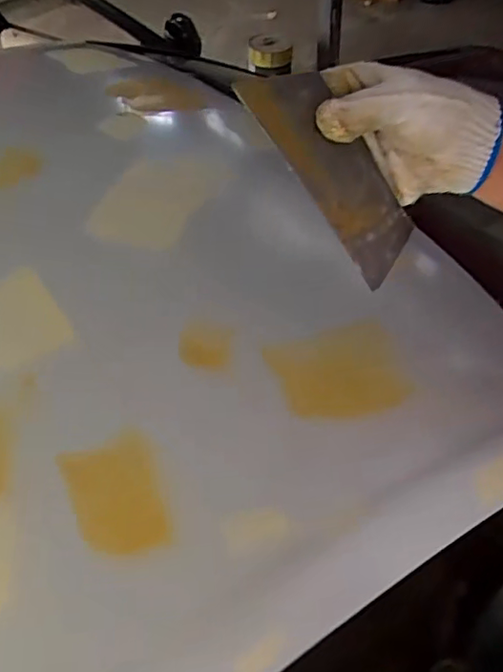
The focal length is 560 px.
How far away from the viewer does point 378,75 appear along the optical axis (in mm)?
348

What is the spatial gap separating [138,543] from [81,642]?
2.68 inches

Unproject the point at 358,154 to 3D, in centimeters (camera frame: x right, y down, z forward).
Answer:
(6.8, -11.6, 35.2)

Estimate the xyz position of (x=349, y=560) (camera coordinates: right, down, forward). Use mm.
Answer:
(72, 164, 418)

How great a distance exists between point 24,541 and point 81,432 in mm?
89

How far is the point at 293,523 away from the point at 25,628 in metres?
0.193

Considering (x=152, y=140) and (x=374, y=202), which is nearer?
(x=374, y=202)

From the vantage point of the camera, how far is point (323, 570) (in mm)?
412

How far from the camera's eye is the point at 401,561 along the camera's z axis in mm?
428

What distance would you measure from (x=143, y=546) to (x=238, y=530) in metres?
0.069

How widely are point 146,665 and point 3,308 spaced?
0.319 meters

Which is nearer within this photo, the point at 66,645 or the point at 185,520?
the point at 66,645

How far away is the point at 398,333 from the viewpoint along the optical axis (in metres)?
0.575

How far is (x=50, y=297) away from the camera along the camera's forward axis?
526mm

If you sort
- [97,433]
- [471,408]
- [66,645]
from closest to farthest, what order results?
[66,645]
[97,433]
[471,408]

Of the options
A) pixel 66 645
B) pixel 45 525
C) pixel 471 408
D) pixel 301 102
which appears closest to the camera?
pixel 301 102

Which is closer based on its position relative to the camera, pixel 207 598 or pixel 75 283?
pixel 207 598

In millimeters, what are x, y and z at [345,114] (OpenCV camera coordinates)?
(55, -130, 325)

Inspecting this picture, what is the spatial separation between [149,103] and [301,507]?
66.8 cm

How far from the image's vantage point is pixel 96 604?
38.2cm

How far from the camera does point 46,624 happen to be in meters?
0.373

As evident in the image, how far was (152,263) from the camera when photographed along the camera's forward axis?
58.2 cm

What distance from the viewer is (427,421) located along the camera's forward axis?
0.503m
